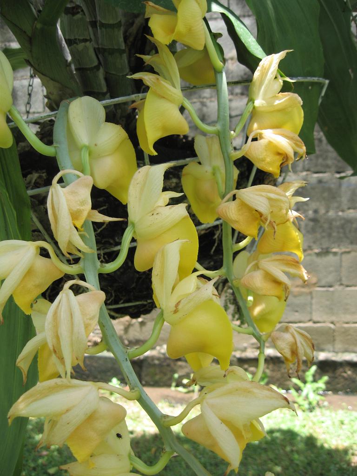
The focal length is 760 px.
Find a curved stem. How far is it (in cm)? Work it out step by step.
Position in the image: (31, 134)
Opposite edges: (9, 109), (51, 156)
Apparent span = sqrt((51 - 9)^2 + (156 - 109)^2) = 63 px
Real span ≈ 3.6 cm
Depth = focal length * real span / apparent span = 760 * 3.6 / 63 = 43.4 cm
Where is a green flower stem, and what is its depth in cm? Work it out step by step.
Position in the image: (212, 50)
Opposite edges: (202, 21), (219, 72)
Apparent span = sqrt((219 - 202)^2 + (72 - 21)^2) = 54 px
Real span ≈ 3.5 cm
Depth = focal length * real span / apparent span = 760 * 3.5 / 54 = 49.3 cm
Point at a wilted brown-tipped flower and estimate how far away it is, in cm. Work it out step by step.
Position in the image: (294, 346)
Opposite edges: (280, 327), (309, 365)
Apparent span = sqrt((309 - 280)^2 + (365 - 327)^2) = 48 px
Real span ≈ 3.0 cm
Depth = focal length * real span / apparent span = 760 * 3.0 / 48 = 47.5 cm
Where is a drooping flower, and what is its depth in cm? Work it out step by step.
Position in the image: (190, 312)
Opposite edges: (161, 248), (223, 369)
Apparent span = sqrt((223 - 161)^2 + (369 - 248)^2) = 136 px
Real span ≈ 7.4 cm
Depth = focal length * real span / apparent span = 760 * 7.4 / 136 = 41.4 cm
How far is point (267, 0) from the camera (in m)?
0.550
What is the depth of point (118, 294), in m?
0.704
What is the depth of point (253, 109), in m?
0.492
